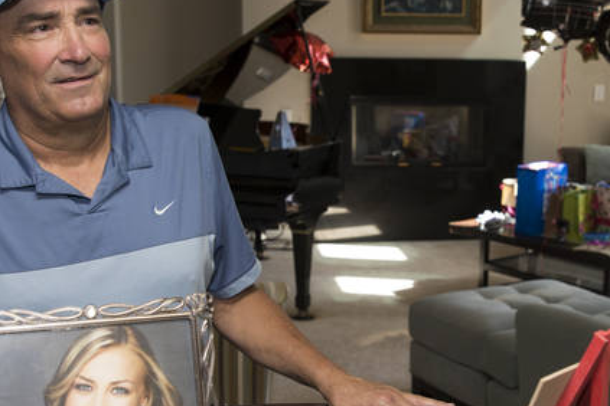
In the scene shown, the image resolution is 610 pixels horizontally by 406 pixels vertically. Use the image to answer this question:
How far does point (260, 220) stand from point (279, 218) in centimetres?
11

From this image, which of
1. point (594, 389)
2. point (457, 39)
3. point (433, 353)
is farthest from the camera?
point (457, 39)

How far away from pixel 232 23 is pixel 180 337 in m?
7.81

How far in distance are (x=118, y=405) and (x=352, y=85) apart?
23.7 ft

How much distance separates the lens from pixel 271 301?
1.74 m

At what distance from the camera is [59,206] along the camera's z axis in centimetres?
143

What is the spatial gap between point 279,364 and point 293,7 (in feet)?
15.7

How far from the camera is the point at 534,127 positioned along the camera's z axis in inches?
336

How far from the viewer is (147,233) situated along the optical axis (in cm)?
147

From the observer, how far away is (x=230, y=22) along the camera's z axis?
8.78 meters

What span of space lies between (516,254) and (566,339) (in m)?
3.92

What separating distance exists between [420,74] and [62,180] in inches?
275

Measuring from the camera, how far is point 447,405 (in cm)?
145

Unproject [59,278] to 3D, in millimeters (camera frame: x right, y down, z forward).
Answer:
(-317, 99, 1420)

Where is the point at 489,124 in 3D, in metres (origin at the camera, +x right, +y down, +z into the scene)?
(1.45, -0.61, 8.40)

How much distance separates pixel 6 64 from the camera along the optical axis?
143 centimetres

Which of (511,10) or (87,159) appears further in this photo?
(511,10)

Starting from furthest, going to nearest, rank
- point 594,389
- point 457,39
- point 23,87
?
point 457,39, point 23,87, point 594,389

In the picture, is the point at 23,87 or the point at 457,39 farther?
the point at 457,39

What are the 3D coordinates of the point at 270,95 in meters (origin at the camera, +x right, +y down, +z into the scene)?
(-0.26, -0.81, 8.24)

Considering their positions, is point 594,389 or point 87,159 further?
point 87,159

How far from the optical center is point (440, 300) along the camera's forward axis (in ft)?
15.5

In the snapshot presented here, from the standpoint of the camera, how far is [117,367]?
42.6 inches
